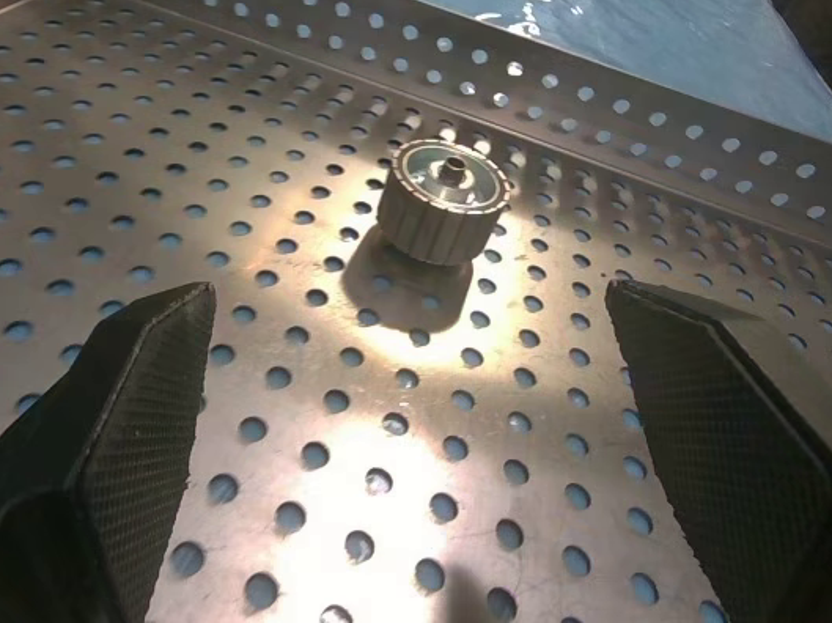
depth of the mid-tray roller located at (x=441, y=199)
Tell me briefly. -> Maybe 17.6 centimetres.
Give me the width of the mid-tray roller located at (x=441, y=199), please. Tell me briefly. -> Approximately 3.3 centimetres.
